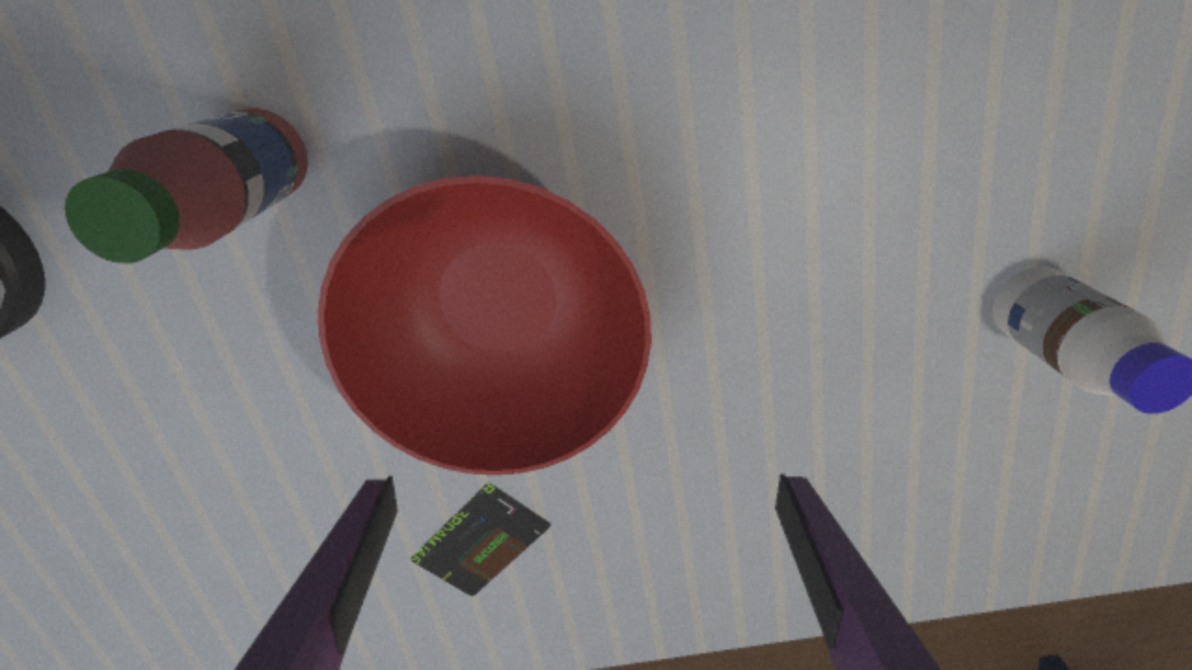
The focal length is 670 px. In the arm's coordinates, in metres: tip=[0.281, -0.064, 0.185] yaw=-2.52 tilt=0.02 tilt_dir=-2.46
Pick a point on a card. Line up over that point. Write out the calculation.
Card: pixel (481, 540)
Spot straight below the gripper: (579, 253)
Offset right in the picture: about -0.067 m
Offset up in the picture: about -0.205 m
Picture right, in the arm's axes = (cos(yaw), sin(yaw)) = (cos(-2.52), sin(-2.52)) = (-0.813, -0.582)
Picture up, in the arm's axes = (-sin(yaw), cos(yaw)) = (0.582, -0.813)
Move = offset right * picture right + offset up * picture up = -0.067 * (-0.813, -0.582) + (-0.205) * (0.582, -0.813) = (-0.065, 0.206) m
New position = tip + move = (0.281, -0.064) + (-0.065, 0.206) = (0.216, 0.142) m
Length of the move = sqrt((-0.065)^2 + 0.206^2) = 0.216 m
Lined up before moving (within 0.02 m)? 0.216 >= 0.02, so no
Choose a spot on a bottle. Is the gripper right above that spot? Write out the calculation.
Bottle: pixel (187, 185)
Spot straight below the gripper: (579, 253)
Offset right in the picture: about -0.142 m
Offset up in the picture: about 0.055 m
Picture right, in the arm's axes = (cos(yaw), sin(yaw)) = (cos(-2.52), sin(-2.52)) = (-0.813, -0.582)
Picture up, in the arm's axes = (-sin(yaw), cos(yaw)) = (0.582, -0.813)
Move = offset right * picture right + offset up * picture up = -0.142 * (-0.813, -0.582) + 0.055 * (0.582, -0.813) = (0.147, 0.038) m
New position = tip + move = (0.281, -0.064) + (0.147, 0.038) = (0.428, -0.026) m
Length of the move = sqrt(0.147^2 + 0.038^2) = 0.152 m
Lined up (within 0.02 m)? 0.152 >= 0.02, so no
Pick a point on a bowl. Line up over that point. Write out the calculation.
Bowl: pixel (485, 324)
Spot straight below the gripper: (579, 253)
Offset right in the picture: about -0.053 m
Offset up in the picture: about -0.045 m
Picture right, in the arm's axes = (cos(yaw), sin(yaw)) = (cos(-2.52), sin(-2.52)) = (-0.813, -0.582)
Picture up, in the arm's axes = (-sin(yaw), cos(yaw)) = (0.582, -0.813)
Move = offset right * picture right + offset up * picture up = -0.053 * (-0.813, -0.582) + (-0.045) * (0.582, -0.813) = (0.017, 0.067) m
New position = tip + move = (0.281, -0.064) + (0.017, 0.067) = (0.298, 0.003) m
Length of the move = sqrt(0.017^2 + 0.067^2) = 0.069 m
Lined up before moving (within 0.02 m)? 0.069 >= 0.02, so no
